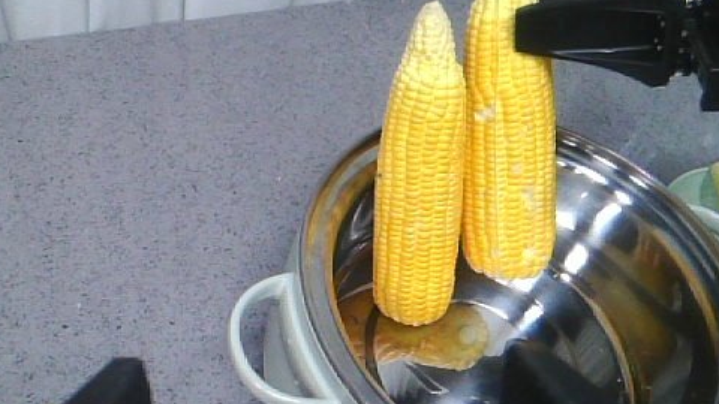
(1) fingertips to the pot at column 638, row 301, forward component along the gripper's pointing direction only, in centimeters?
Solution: 27.6 cm
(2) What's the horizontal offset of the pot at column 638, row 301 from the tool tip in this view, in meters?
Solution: right 0.186 m
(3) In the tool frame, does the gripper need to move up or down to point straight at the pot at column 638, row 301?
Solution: down
